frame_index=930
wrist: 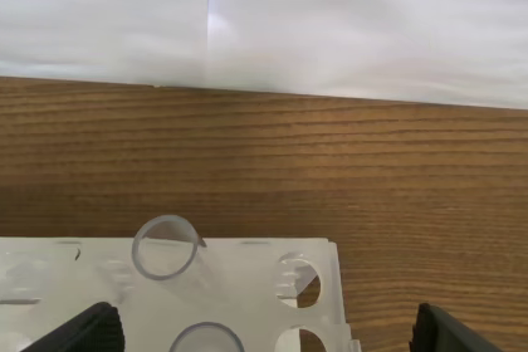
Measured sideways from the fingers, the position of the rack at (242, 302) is 0.009 metres left.
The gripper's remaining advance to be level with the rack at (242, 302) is 0.033 metres.
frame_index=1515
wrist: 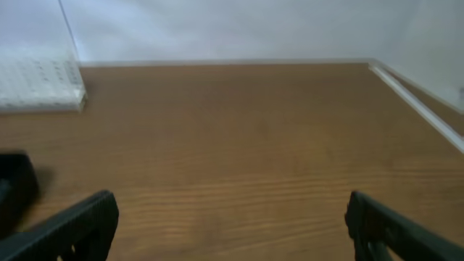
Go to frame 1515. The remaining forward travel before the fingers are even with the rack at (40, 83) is 0.290 metres.
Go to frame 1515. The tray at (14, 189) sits 0.252 metres from the gripper's fingertips.
